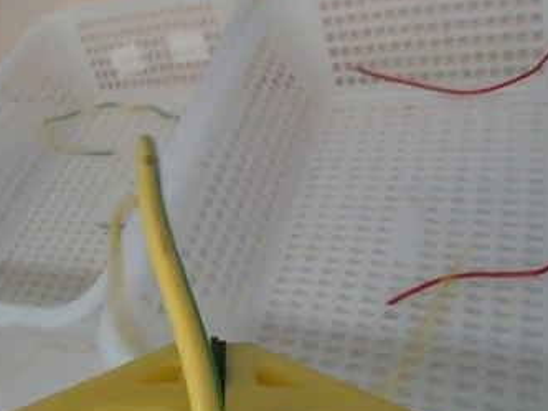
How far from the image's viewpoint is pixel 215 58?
50.0 centimetres

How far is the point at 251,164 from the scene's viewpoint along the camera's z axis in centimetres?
48.3

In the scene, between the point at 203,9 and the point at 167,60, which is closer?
the point at 203,9

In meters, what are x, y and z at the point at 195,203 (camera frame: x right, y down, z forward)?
(-0.052, -0.001, 0.427)

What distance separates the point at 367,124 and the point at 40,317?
0.976ft

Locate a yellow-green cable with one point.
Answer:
(172, 274)

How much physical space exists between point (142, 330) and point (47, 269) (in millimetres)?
214

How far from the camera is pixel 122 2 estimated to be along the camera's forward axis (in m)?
0.611

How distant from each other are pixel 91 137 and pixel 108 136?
0.068ft

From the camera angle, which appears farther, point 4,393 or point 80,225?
point 80,225

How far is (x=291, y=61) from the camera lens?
0.542m

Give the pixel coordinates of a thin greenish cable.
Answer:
(109,109)

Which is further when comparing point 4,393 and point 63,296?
point 63,296

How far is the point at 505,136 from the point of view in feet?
1.592

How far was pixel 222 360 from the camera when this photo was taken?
0.278ft

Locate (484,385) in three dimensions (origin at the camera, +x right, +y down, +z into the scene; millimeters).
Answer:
(115, 98, 380)

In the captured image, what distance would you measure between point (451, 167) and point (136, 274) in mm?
242

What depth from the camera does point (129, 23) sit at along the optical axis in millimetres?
620

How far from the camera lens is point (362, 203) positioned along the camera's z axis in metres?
0.485
